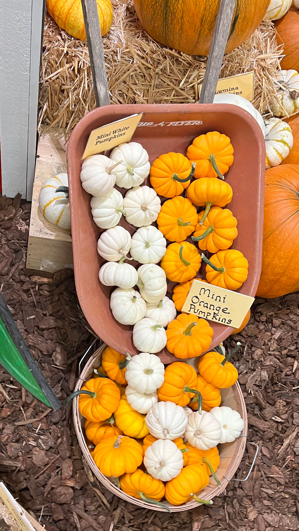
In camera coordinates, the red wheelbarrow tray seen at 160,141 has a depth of 5 feet.
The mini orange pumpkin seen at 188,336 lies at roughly 5 feet from the camera.
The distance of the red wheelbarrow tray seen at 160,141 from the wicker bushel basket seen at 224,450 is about 3 feet.
